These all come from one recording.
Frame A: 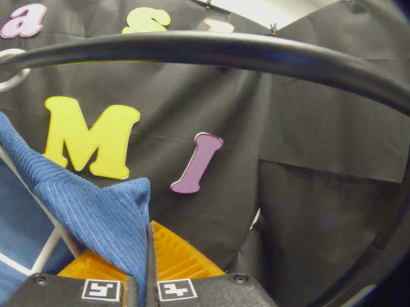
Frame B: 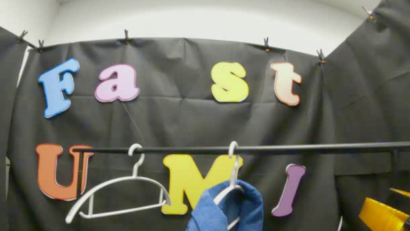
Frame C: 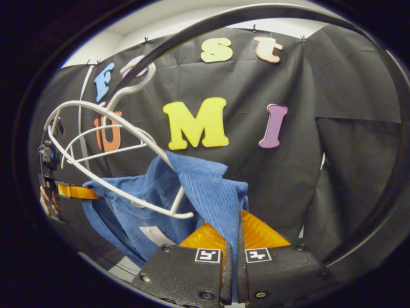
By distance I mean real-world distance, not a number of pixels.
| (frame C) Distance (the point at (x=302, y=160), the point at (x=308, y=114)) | 32.0 cm |
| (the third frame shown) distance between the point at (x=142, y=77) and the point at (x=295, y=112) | 96.7 cm |
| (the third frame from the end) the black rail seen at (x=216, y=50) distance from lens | 8.3 cm |
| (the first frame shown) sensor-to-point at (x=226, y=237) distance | 85.3 cm |
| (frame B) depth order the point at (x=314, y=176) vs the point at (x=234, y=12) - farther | The point at (x=234, y=12) |
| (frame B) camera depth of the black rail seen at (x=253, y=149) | 34.8 cm |
